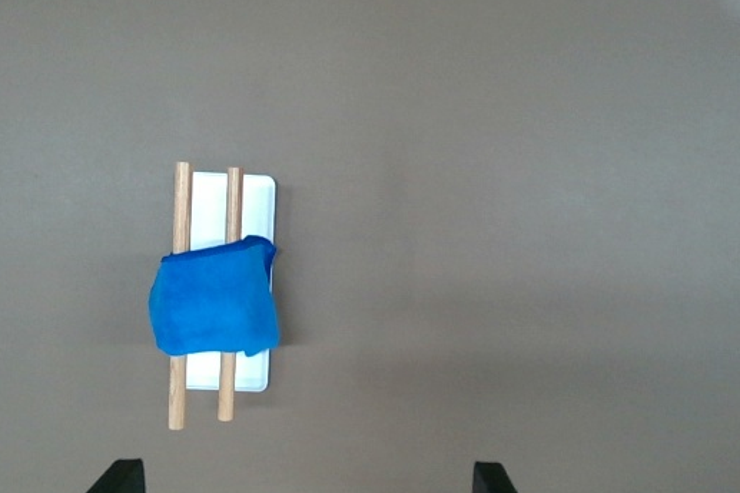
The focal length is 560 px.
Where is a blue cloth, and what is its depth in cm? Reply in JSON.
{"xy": [211, 300], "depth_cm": 49.7}
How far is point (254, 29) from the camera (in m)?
0.601
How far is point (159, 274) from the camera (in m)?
0.495
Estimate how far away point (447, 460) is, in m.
0.657
